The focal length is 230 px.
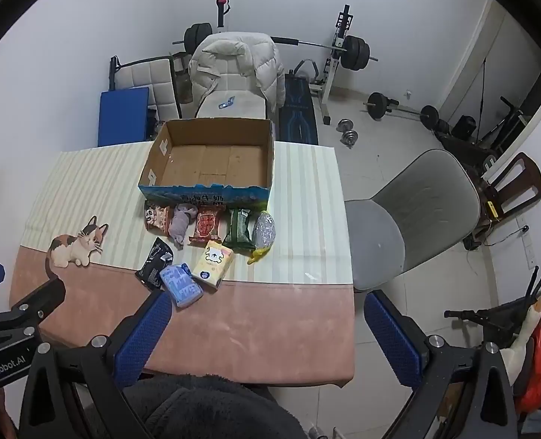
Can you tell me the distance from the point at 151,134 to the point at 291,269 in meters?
1.013

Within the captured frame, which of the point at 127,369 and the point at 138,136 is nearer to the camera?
the point at 127,369

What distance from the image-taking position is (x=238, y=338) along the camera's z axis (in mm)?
420

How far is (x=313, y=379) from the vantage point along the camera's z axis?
0.391 m

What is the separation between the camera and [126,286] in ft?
1.448

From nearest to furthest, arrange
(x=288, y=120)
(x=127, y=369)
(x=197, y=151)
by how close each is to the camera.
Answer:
(x=127, y=369) < (x=197, y=151) < (x=288, y=120)

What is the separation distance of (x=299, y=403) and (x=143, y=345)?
3.688 ft

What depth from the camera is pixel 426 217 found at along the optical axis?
0.732 metres

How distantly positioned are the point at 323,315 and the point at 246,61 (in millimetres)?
1291

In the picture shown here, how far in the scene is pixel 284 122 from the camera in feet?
4.940

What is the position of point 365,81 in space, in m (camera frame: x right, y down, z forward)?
(0.934, -1.361, 1.826)

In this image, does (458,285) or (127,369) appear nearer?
(127,369)

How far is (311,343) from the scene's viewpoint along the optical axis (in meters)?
0.428

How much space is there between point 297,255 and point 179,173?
0.385 meters

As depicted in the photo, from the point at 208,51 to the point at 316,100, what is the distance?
1166 mm

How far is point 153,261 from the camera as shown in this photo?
1.501 feet

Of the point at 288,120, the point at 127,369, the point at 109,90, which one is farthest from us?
the point at 288,120

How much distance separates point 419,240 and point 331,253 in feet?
1.659

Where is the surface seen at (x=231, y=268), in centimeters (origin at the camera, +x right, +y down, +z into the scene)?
(-8.5, 10.6, 49.0)

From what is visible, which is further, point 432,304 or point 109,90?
point 432,304

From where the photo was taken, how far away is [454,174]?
0.599 metres

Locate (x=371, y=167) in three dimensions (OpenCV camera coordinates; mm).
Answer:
(755, -394, 1576)

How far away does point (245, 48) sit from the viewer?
3.339 feet
